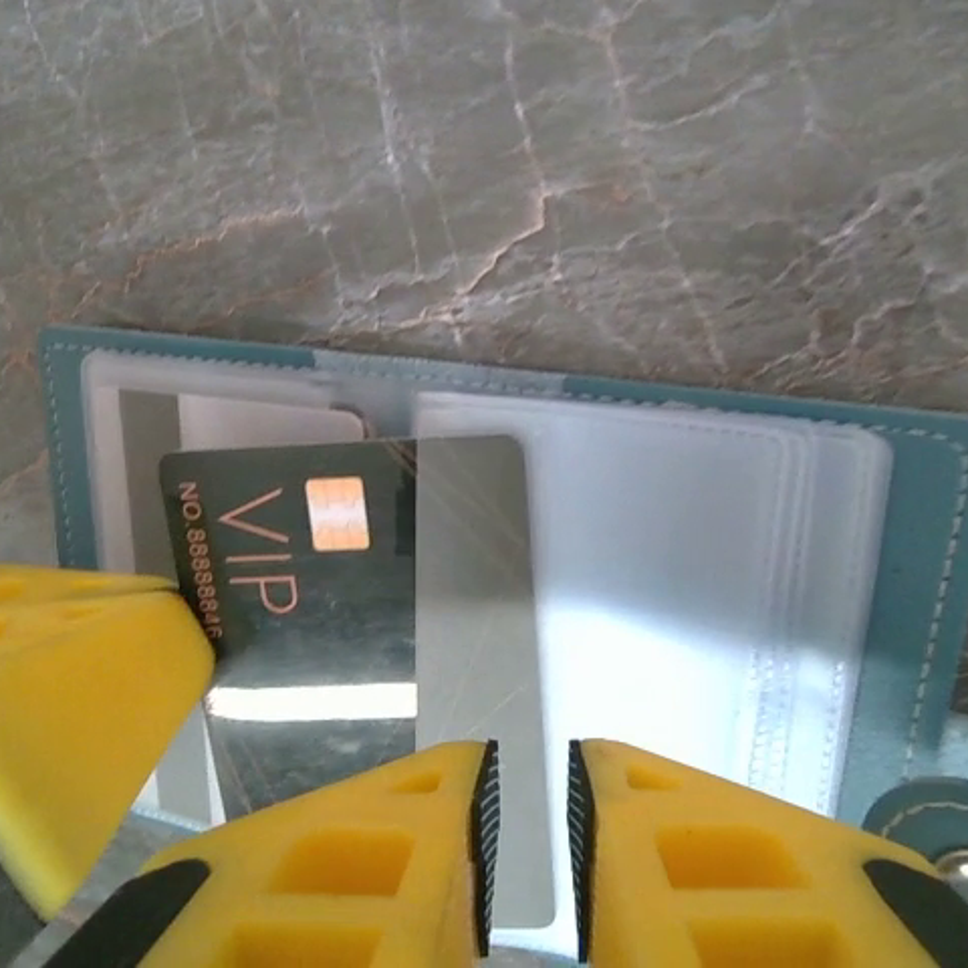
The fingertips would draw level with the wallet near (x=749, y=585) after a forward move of 23 mm.
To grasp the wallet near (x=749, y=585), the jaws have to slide right.
